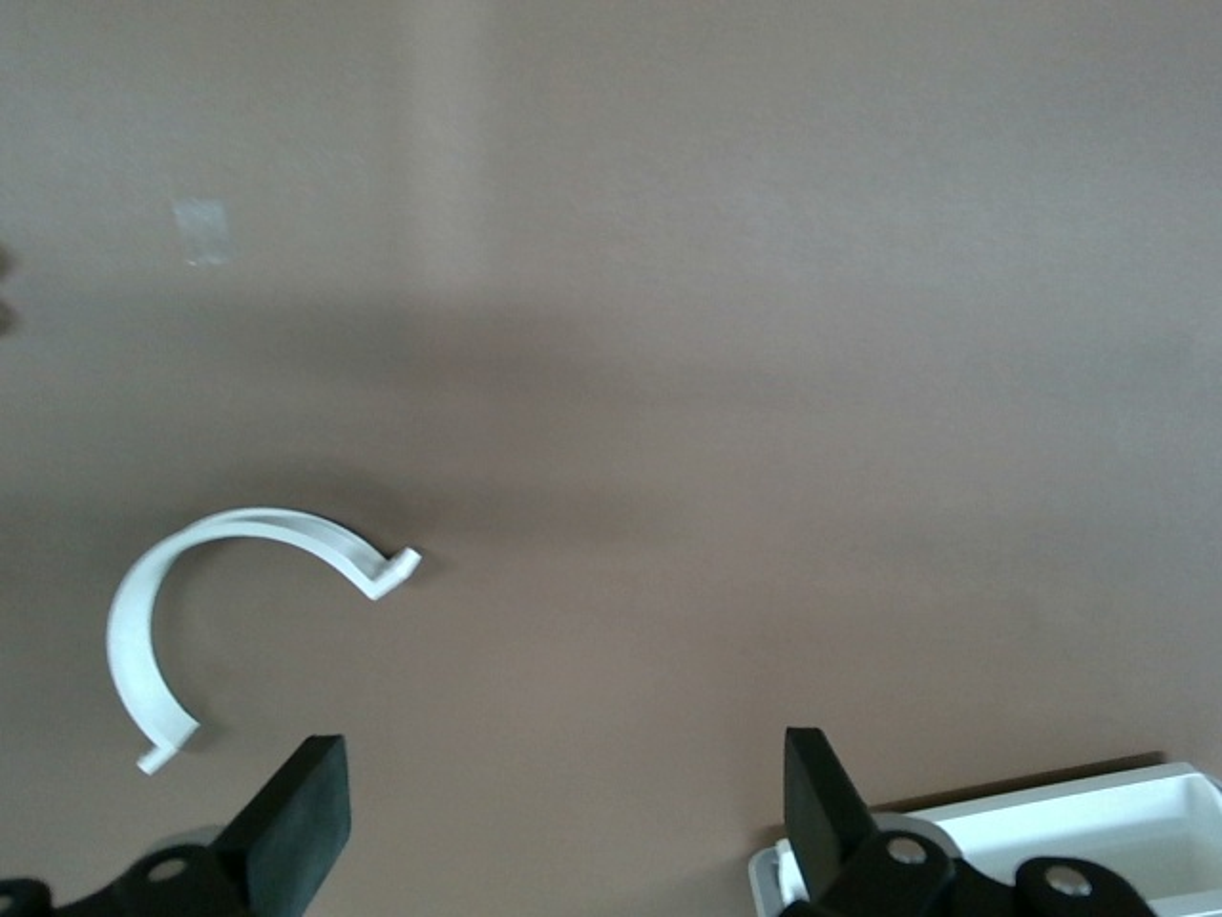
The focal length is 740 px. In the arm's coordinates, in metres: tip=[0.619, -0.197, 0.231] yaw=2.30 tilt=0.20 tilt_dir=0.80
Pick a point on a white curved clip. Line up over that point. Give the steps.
White curved clip: at (375, 574)
Spot straight below the gripper: (590, 459)
Gap right in the image ≈ -0.114 m
Gap up in the image ≈ -0.054 m
Image right, in the arm's axes = (cos(yaw), sin(yaw)) = (cos(2.30), sin(2.30)) = (-0.666, 0.746)
Image up, in the arm's axes = (-sin(yaw), cos(yaw)) = (-0.746, -0.666)
Move = gap right × image right + gap up × image up = -0.114 × (-0.666, 0.746) + (-0.054) × (-0.746, -0.666) = (0.116, -0.049) m
New position = tip + move = (0.619, -0.197) + (0.116, -0.049) = (0.735, -0.246) m
Distance to move = √(0.116² + (-0.049)²) = 0.126 m
Already lined up (within 0.02 m)? 0.126 ≥ 0.02, so no
